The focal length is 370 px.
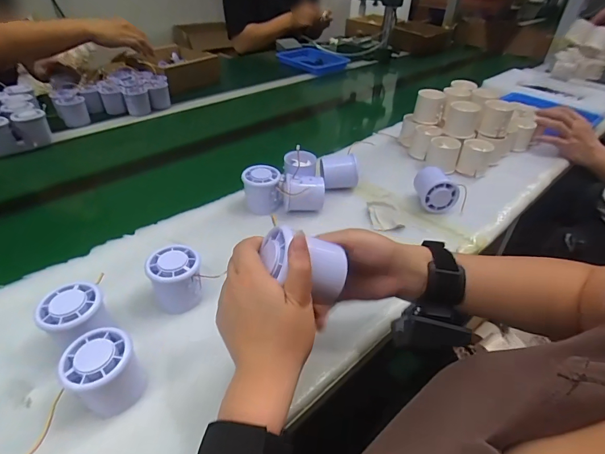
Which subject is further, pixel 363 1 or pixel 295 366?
pixel 363 1

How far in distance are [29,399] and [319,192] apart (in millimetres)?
404

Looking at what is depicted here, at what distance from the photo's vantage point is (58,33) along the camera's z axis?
2.844 feet

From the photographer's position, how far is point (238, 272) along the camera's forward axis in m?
0.266

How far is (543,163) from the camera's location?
29.54 inches

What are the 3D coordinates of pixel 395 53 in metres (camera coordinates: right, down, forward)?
(0.362, -0.677, 1.428)

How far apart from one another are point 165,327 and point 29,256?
1.456 feet

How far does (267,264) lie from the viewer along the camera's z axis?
27.2cm

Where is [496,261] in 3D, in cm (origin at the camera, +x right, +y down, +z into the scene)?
(18.2, 3.2, 34.3)

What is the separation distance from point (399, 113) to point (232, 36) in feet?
2.891

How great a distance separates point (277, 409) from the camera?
0.757 ft

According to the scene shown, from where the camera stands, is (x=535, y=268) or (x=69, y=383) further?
(x=535, y=268)

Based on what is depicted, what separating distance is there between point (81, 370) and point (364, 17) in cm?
179.8

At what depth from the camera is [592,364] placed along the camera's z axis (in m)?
0.166

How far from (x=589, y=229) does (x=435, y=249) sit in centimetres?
83.7

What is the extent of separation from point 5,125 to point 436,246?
0.804 m

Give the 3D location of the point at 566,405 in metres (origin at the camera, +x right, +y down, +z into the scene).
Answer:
(0.118, 0.080, 0.164)

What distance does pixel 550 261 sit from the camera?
34.8 centimetres

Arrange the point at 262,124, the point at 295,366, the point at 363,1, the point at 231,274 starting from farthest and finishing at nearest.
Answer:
the point at 363,1 → the point at 262,124 → the point at 231,274 → the point at 295,366

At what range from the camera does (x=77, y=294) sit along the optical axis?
351mm

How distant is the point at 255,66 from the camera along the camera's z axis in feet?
4.069

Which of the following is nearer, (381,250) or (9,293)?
(381,250)

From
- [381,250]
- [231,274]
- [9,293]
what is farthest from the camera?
[9,293]
